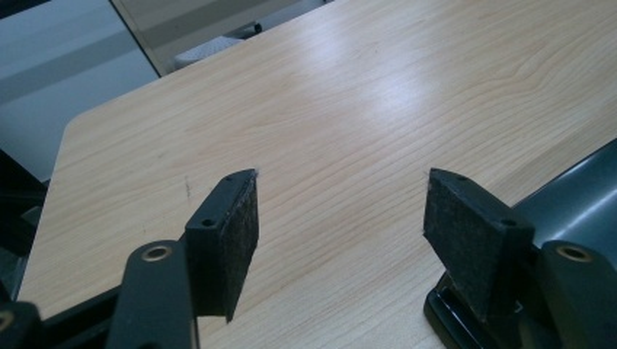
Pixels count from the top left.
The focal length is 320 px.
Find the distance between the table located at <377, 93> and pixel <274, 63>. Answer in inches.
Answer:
6.7 inches
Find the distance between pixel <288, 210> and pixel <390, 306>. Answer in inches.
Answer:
4.0 inches
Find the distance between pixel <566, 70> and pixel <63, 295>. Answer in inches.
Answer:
17.7 inches
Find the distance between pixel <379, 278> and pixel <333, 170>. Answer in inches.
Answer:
3.8 inches
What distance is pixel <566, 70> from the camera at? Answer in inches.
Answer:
10.7 inches
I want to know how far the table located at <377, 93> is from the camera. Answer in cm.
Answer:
31.6 centimetres
